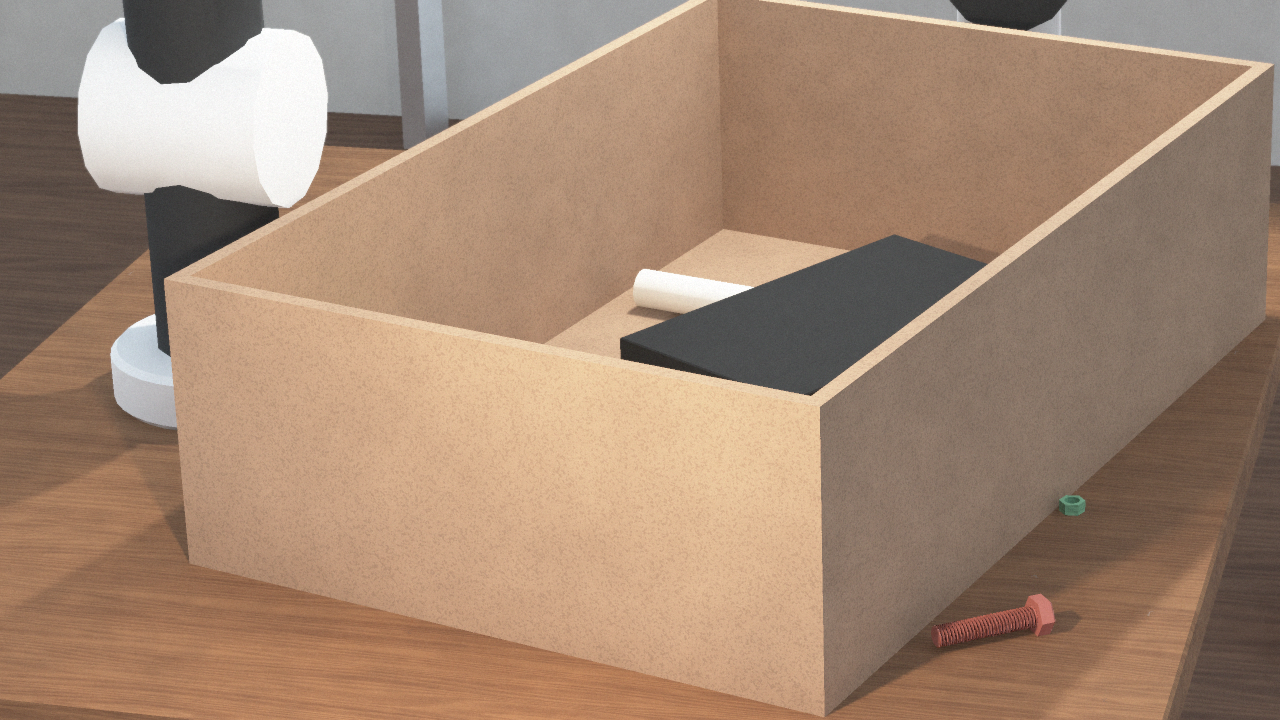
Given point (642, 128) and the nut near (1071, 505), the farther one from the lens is point (642, 128).
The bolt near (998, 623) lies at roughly 1.9 m from the camera.
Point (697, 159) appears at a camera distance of 2.4 m.
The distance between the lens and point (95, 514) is 2.1 m.
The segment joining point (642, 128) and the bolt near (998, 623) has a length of 0.6 m.
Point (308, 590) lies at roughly 2.0 m from the camera.
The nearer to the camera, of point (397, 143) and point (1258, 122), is point (1258, 122).
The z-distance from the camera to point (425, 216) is 2.1 m.
